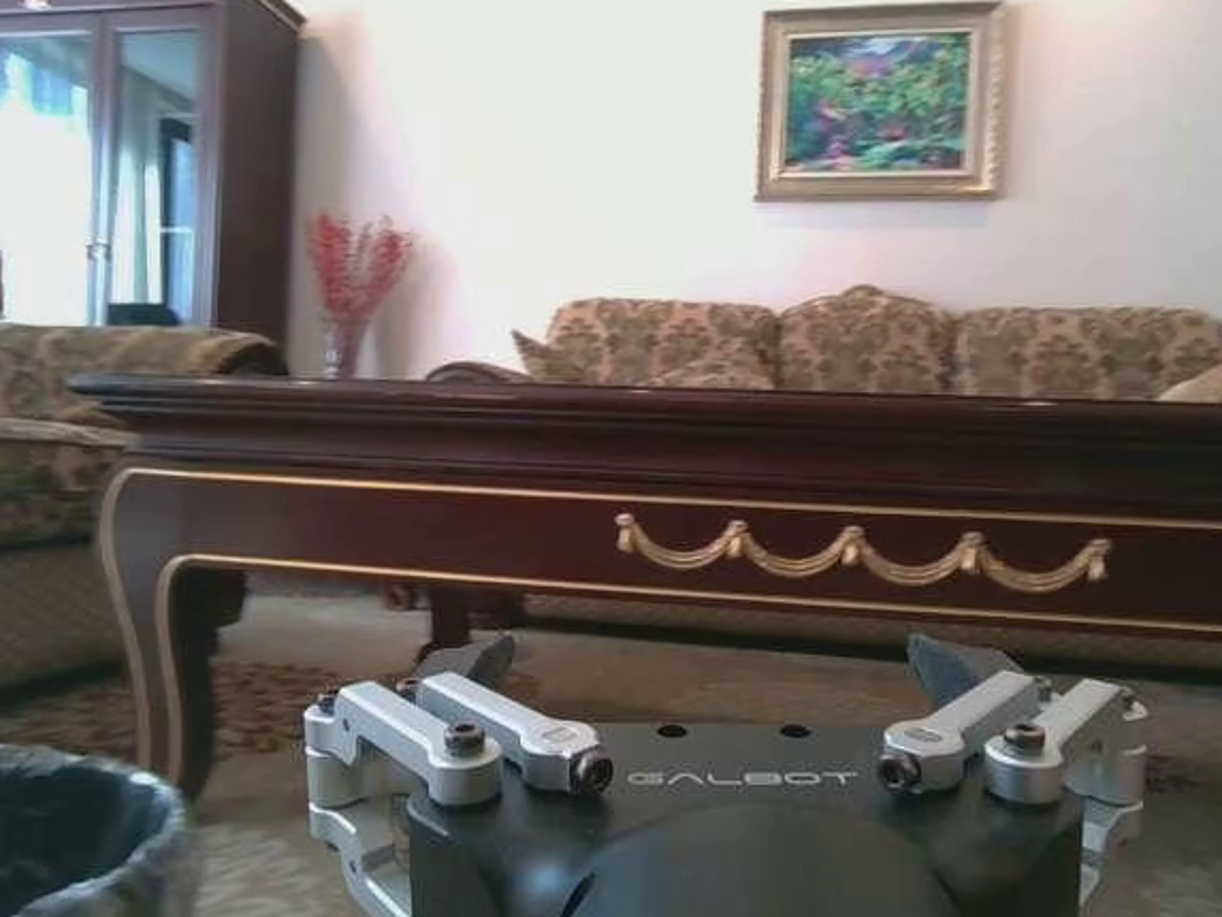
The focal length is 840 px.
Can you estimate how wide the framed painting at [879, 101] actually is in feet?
About 2.6 feet.
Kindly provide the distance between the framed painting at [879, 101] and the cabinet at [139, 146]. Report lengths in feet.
About 8.5 feet.
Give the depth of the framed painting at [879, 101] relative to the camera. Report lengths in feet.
About 9.2 feet.
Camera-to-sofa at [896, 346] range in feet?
About 8.3 feet.
